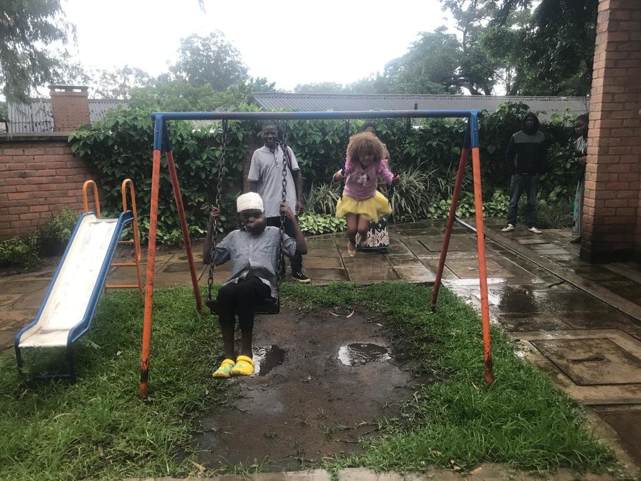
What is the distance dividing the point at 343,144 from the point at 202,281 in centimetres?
444

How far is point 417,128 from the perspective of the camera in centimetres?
980

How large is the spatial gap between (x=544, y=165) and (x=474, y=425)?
6.04m

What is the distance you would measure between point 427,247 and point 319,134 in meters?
3.05

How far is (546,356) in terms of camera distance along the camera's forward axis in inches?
137

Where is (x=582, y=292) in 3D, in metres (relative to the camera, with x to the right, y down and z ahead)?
(2.75, 0.55, 4.93)

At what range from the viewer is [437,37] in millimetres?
39875

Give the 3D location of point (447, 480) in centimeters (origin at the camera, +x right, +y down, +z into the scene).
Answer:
(60, 114, 224)

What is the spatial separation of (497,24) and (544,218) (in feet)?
24.5

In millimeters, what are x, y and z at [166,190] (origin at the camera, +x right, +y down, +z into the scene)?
(-2533, -817, 7715)

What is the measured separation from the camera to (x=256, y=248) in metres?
3.57

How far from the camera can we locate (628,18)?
5.43 metres

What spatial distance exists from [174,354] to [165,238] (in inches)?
170

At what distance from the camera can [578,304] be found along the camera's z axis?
181 inches

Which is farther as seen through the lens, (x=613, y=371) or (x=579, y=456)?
(x=613, y=371)

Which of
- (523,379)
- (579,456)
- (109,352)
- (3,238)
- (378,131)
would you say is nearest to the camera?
(579,456)

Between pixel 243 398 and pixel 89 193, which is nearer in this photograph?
pixel 243 398

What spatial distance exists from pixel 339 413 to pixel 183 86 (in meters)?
27.0

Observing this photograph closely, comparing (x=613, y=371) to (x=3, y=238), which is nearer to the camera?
(x=613, y=371)

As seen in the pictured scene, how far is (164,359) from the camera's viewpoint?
11.5ft

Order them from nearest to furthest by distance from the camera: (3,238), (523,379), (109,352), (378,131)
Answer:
1. (523,379)
2. (109,352)
3. (3,238)
4. (378,131)

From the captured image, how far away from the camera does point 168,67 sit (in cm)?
5838

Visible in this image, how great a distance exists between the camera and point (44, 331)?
3518 mm
